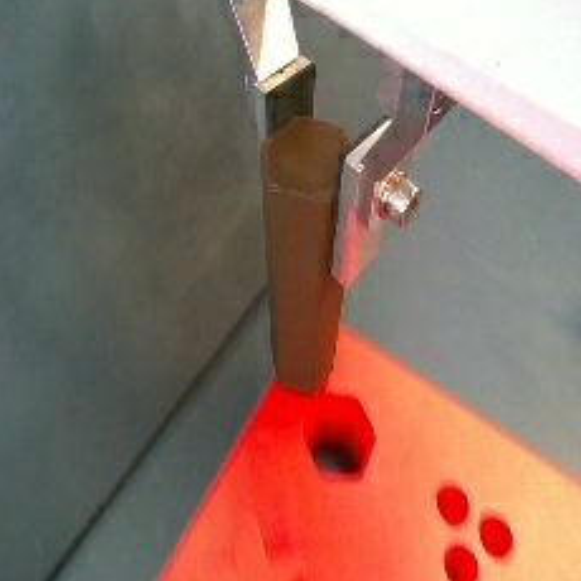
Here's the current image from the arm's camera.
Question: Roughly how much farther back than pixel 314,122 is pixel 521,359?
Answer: 13.8 centimetres

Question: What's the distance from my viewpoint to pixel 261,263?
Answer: 29.4 centimetres

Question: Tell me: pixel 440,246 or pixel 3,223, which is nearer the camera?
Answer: pixel 3,223

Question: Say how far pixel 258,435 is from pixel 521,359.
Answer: 19.3 centimetres

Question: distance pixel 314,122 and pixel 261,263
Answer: 16.5 centimetres

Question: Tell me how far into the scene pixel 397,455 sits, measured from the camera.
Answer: 19.2 centimetres

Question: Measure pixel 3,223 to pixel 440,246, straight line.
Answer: 29.5 centimetres

